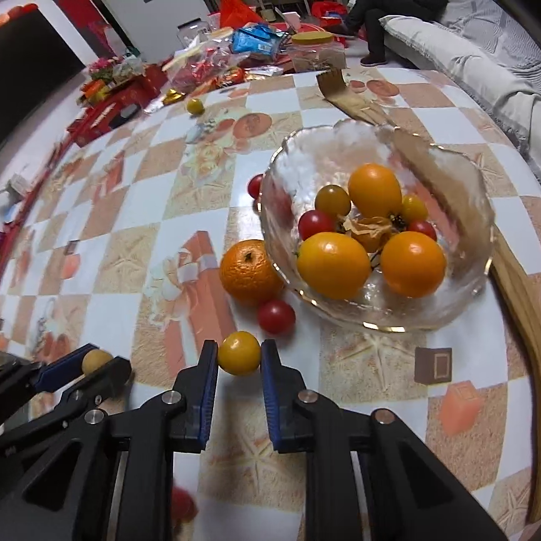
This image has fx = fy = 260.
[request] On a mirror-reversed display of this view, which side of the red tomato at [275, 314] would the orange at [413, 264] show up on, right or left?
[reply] left
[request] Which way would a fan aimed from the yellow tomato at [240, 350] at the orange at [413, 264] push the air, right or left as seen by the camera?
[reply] right
